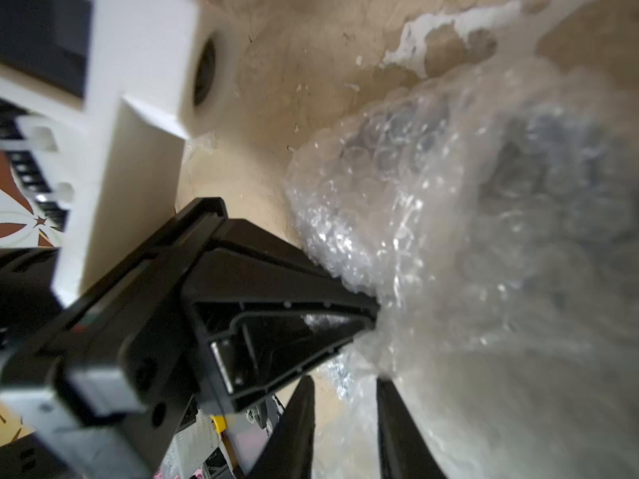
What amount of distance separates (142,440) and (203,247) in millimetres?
58

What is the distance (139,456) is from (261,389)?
4.5cm

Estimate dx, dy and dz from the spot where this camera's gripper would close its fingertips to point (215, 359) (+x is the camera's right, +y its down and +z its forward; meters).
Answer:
(-0.046, -0.010, 0.006)

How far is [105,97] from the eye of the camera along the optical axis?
0.218 ft

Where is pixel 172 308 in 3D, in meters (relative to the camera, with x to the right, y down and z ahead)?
(-0.044, 0.020, 0.086)

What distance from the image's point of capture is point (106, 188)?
3.02 inches

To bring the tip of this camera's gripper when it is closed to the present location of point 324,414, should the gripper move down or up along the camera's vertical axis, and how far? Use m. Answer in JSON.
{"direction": "down", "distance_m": 0.081}

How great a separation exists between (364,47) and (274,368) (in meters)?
0.131

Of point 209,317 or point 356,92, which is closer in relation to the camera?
point 209,317

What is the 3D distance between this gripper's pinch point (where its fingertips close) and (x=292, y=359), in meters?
0.033

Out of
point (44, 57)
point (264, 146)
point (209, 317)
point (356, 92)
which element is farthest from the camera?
point (264, 146)

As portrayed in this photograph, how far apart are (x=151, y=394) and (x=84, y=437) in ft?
0.064

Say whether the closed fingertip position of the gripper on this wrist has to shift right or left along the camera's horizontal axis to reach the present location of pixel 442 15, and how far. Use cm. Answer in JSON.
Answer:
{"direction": "right", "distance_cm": 2.9}

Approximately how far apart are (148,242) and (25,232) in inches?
22.07

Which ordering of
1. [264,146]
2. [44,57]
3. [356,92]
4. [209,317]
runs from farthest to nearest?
1. [264,146]
2. [356,92]
3. [209,317]
4. [44,57]

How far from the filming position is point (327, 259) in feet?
0.356

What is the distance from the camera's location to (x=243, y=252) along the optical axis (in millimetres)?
110

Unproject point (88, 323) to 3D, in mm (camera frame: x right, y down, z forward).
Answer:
(-61, 21, 77)

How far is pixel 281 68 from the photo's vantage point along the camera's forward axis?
154 millimetres

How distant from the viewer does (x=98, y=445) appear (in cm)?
7.9

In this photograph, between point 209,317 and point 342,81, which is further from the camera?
point 342,81

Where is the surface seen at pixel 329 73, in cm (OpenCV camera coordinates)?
(0.5, -7.2, 12.4)

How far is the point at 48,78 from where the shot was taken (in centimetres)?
6.8

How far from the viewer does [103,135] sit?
0.070 metres

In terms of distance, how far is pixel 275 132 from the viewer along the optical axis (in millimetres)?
176

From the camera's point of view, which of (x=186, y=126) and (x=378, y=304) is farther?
(x=378, y=304)

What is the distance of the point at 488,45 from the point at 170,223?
129 mm
